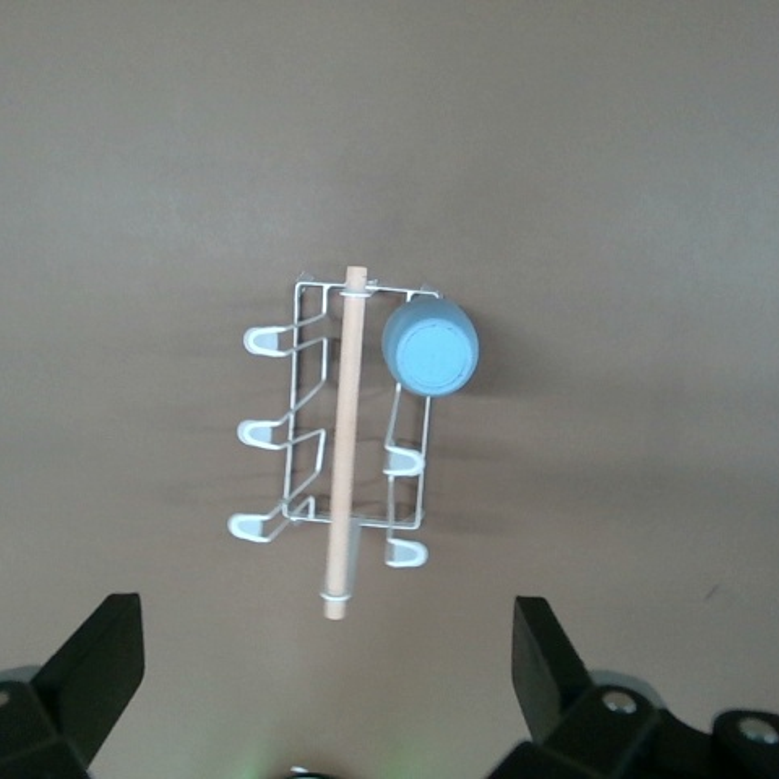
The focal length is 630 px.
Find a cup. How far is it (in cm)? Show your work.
Location: (432, 344)
Endpoints: (388, 367), (472, 325)
Apparent size = √((472 - 388)² + (367 - 325)²) = 94 px
True size ≈ 6.5 cm
Depth = focal length · true size / apparent size = 630 · 6.5 / 94 = 43.6 cm
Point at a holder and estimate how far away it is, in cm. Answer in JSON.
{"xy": [346, 437], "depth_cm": 42.7}
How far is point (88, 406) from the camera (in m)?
0.62
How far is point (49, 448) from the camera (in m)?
0.63
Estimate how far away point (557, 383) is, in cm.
58.9
